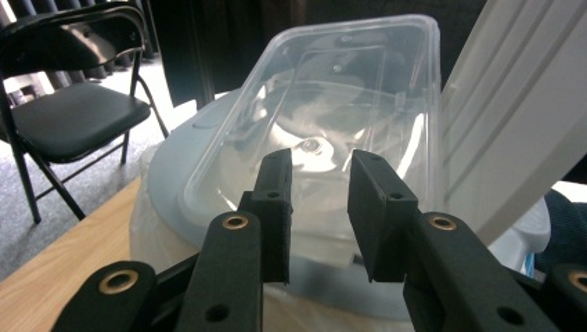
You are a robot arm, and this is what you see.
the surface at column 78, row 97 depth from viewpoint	104.2 centimetres.
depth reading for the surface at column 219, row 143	18.9 centimetres.
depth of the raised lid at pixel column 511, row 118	10.8 centimetres.
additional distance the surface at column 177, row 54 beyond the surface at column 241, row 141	117.2 centimetres.
